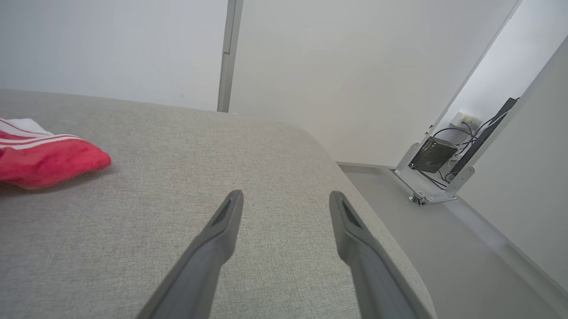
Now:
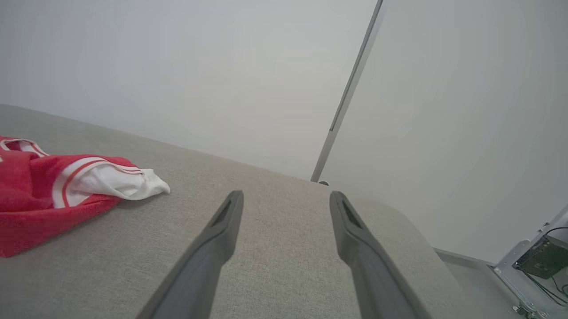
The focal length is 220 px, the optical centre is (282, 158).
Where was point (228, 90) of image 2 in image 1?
[85, 10]
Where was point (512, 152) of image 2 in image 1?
[401, 64]
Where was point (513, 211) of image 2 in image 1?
[405, 119]
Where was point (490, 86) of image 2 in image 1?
out of view
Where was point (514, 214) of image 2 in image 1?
[406, 122]
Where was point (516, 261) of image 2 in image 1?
[411, 162]
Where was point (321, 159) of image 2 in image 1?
[224, 89]
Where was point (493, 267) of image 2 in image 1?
[394, 170]
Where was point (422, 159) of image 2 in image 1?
[325, 78]
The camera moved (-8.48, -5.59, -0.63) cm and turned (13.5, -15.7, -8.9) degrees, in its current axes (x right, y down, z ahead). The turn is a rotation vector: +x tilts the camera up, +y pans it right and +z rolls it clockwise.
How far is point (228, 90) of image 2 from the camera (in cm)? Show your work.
In image 1: (85, 10)
Lens distortion: too large to triangulate
Depth ≈ 61.5 cm
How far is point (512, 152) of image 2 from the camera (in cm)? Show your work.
In image 1: (401, 64)
Lens distortion: too large to triangulate
Depth ≈ 65.1 cm
